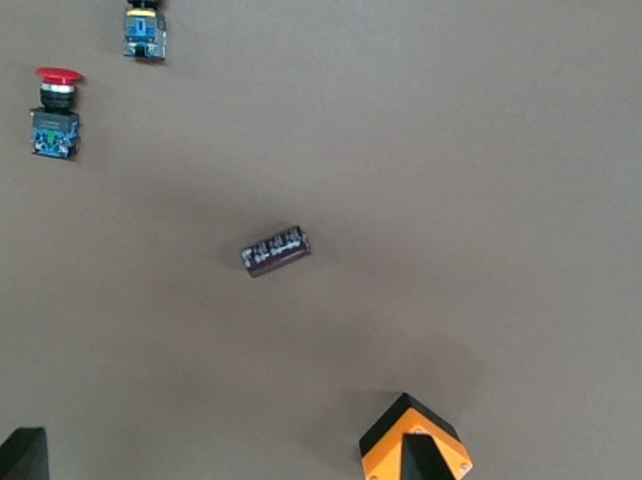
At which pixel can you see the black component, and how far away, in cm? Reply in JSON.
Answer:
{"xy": [277, 250], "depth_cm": 56.4}

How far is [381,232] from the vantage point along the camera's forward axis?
589 millimetres

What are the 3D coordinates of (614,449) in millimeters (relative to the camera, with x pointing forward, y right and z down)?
(663, 309, 222)

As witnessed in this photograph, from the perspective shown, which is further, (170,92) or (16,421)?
(16,421)

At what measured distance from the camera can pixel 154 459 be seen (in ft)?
2.105

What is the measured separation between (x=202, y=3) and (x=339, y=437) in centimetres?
45.4

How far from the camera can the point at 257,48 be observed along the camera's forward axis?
539 millimetres

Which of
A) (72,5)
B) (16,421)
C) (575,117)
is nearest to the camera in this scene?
(72,5)

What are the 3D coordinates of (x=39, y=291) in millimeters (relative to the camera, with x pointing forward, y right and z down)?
(587, -285, 52)

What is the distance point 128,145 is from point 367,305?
281mm

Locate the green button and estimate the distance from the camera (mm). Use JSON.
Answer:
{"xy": [143, 10], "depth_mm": 492}

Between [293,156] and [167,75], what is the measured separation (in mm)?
138

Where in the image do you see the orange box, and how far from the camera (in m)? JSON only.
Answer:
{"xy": [384, 465], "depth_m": 0.583}

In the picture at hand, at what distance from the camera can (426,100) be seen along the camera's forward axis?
56.0cm

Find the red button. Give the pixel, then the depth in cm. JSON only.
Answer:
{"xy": [56, 112], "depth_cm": 51.9}

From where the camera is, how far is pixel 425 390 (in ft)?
2.083

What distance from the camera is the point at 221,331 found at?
1.993 ft

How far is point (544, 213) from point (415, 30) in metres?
0.213

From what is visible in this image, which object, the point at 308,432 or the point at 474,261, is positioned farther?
the point at 308,432

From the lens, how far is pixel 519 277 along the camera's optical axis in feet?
1.996

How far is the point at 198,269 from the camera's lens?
590 millimetres
